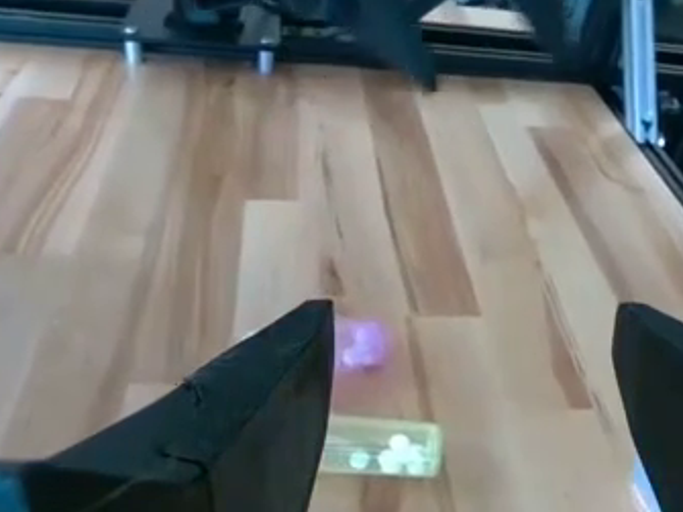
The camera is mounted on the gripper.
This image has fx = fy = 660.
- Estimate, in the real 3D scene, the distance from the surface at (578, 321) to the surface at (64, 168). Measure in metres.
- 0.326 m
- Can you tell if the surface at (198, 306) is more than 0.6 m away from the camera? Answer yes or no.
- no
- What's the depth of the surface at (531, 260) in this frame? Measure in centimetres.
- 39.7 cm
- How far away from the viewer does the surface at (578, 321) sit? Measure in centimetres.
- 36.0 cm
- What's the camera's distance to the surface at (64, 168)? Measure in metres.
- 0.433 m
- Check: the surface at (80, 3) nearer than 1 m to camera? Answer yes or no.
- yes
